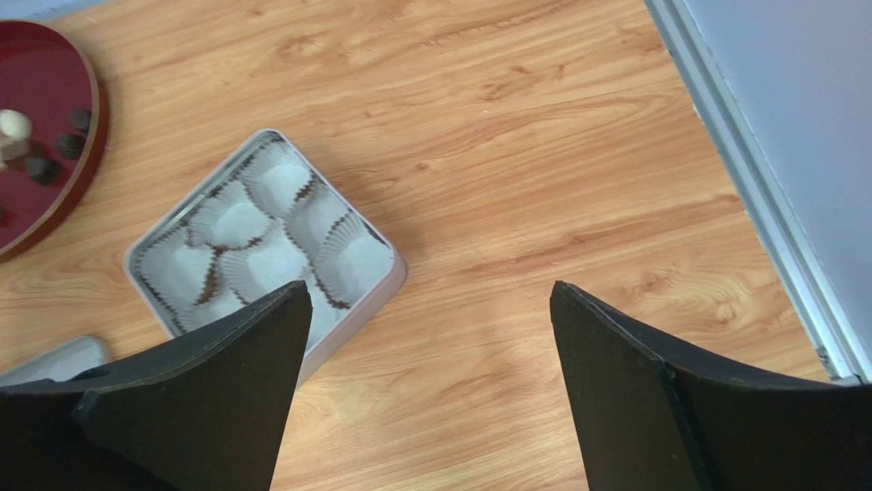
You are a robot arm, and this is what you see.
In the left-right direction, the tray at pixel [264, 229] is displaced from the claw by 14.9 cm to the left.
The tray at pixel [264, 229] lies ahead of the gripper tips, along the gripper axis, by 17.9 cm.
